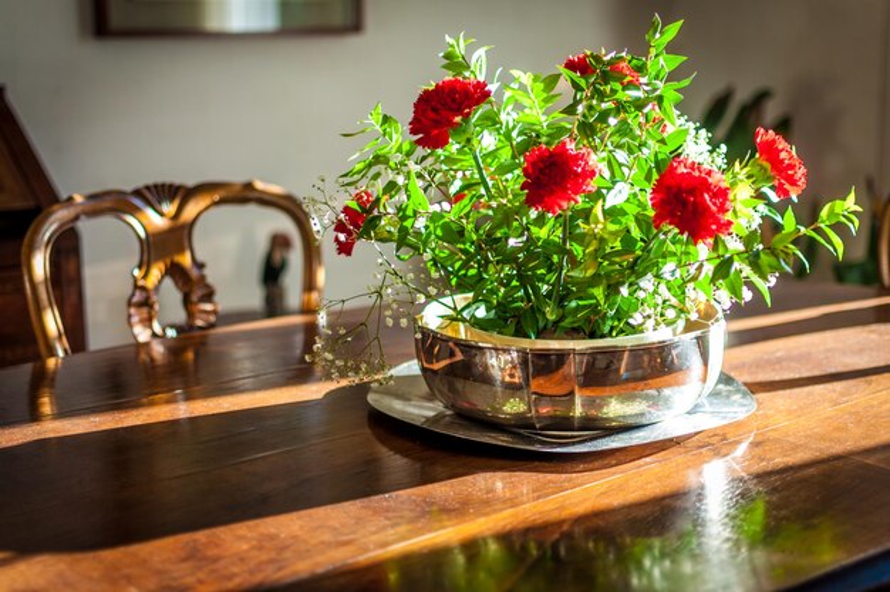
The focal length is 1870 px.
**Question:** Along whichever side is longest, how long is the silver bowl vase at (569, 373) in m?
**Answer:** ~0.26 m

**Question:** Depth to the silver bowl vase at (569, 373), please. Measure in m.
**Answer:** ~1.64 m

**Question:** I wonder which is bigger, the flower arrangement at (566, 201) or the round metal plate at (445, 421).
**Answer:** the flower arrangement

